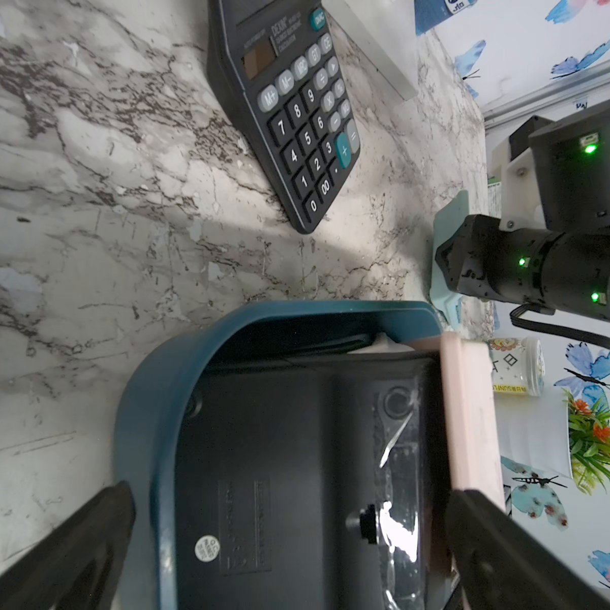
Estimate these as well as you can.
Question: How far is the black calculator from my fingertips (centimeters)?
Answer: 21 cm

